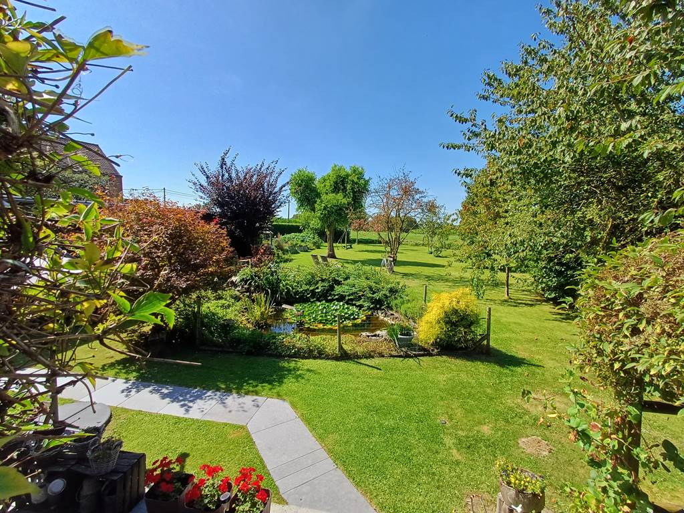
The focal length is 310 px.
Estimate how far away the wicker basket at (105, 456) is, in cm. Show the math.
Endpoints: (108, 438), (108, 473)
Real size ≈ 29.7 cm
Apparent size = 473 - 438 = 35 px
Depth = focal length * real size / apparent size = 310 * 29.7 / 35 = 263.1 cm
